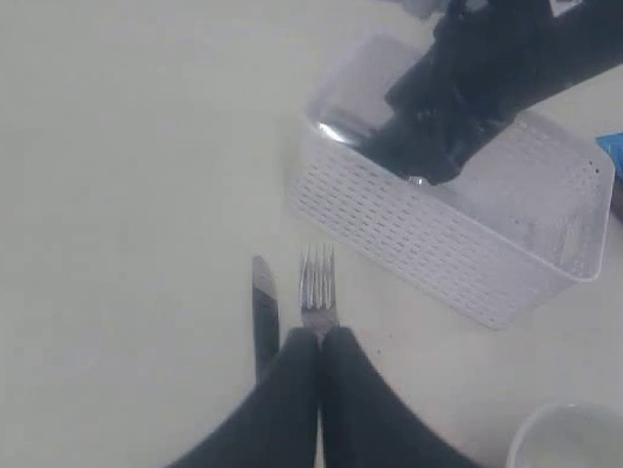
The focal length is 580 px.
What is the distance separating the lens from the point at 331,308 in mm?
407

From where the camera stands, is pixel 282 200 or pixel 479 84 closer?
pixel 479 84

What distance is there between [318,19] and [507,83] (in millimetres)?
331

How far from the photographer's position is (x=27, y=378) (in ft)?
1.067

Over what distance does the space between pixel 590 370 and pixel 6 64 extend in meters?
0.502

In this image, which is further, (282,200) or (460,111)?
(282,200)

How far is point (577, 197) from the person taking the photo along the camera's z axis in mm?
447

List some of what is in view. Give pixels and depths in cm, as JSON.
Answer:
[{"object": "fork", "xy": [318, 286], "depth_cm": 41.4}]

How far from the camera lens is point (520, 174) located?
46.1 centimetres

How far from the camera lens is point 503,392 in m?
0.415

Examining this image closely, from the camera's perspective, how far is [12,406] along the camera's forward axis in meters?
0.315

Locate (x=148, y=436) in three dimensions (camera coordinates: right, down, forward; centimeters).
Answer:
(-8.9, 11.1, 32.6)

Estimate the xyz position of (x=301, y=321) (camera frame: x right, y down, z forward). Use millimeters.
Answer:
(-7, 59, 396)

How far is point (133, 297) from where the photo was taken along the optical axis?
0.370m

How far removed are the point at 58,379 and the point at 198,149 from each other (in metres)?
0.201

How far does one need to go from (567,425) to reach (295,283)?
0.651 ft

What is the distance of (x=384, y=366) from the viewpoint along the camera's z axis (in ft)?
1.299

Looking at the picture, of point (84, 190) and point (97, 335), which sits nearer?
point (97, 335)
